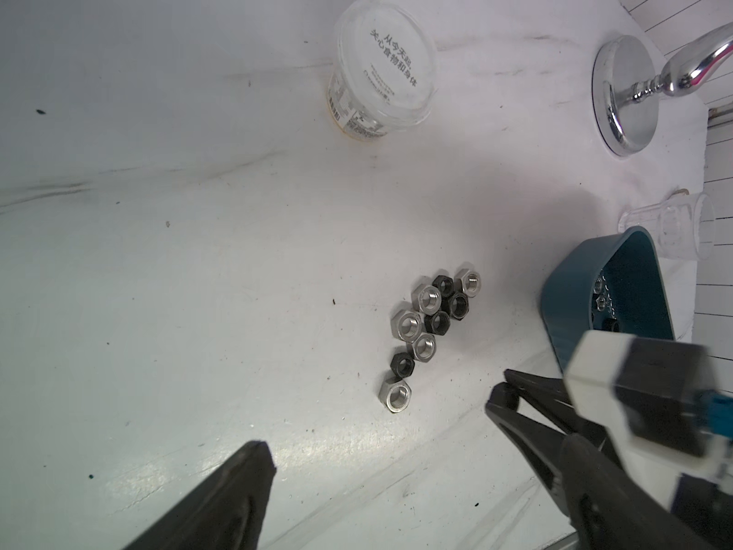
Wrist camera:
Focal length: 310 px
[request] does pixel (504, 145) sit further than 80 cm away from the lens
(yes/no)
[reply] No
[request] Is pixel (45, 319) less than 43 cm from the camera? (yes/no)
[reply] Yes
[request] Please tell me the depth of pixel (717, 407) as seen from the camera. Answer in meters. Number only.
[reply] 0.106
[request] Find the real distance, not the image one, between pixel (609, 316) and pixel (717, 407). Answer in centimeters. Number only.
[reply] 34.4
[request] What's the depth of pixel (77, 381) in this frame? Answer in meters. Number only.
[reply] 0.185
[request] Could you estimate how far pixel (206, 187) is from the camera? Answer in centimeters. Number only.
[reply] 20.6
